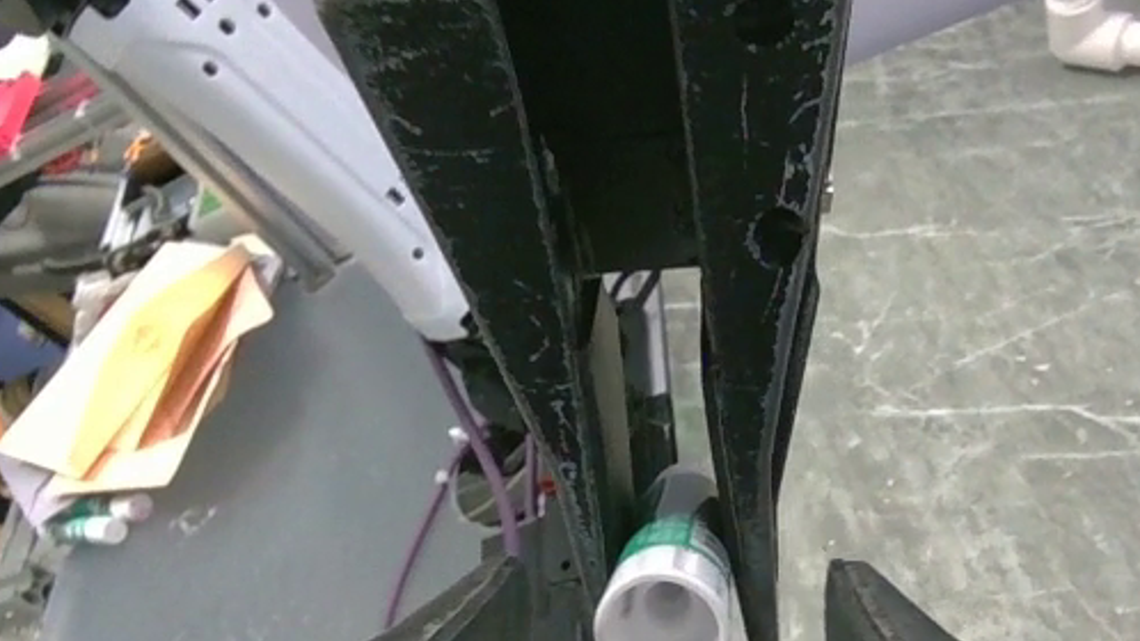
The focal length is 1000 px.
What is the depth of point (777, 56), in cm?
12.2
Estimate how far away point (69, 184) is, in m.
1.180
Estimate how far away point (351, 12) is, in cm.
11.4
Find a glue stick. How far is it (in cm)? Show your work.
Position in the image: (660, 628)
Endpoints: (621, 559), (731, 608)
Apparent span = √((731 − 621)² + (608 − 559)²) = 120 px
Real span ≈ 1.8 cm
Depth = focal length × real span ÷ apparent span = 1000 × 1.8 ÷ 120 = 15.0 cm
